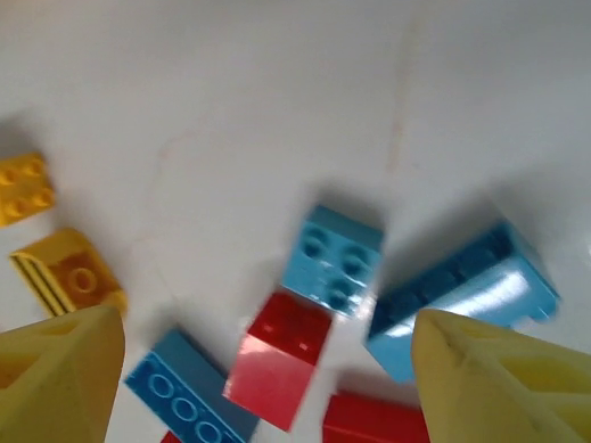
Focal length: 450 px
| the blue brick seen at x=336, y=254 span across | 3cm |
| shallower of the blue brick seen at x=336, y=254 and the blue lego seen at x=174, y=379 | The blue brick |
